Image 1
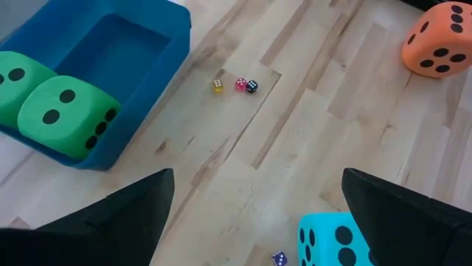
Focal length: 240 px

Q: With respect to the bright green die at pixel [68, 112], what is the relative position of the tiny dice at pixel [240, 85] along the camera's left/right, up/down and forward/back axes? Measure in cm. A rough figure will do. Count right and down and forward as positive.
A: [+19, -5, +11]
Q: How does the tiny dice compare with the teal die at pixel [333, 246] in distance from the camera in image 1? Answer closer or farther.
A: farther
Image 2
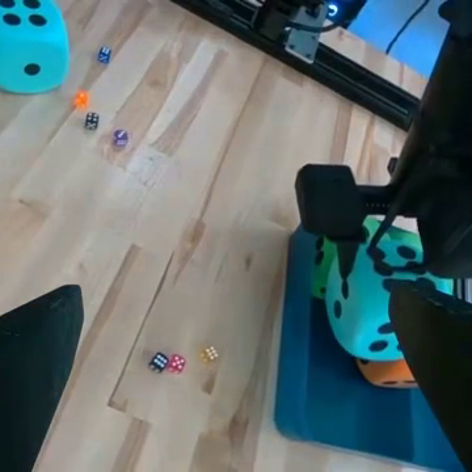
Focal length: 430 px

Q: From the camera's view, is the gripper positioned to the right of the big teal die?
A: Yes
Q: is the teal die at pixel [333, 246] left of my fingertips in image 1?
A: No
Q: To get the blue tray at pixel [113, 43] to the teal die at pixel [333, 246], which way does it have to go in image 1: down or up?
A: down
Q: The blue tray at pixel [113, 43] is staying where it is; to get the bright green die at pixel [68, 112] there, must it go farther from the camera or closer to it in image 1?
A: farther
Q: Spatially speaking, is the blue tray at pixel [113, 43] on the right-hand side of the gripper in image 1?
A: No
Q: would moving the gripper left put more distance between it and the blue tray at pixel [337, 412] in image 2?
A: Yes
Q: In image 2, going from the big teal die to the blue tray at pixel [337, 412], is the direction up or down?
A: down
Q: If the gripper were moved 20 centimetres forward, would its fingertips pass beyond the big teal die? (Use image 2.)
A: No
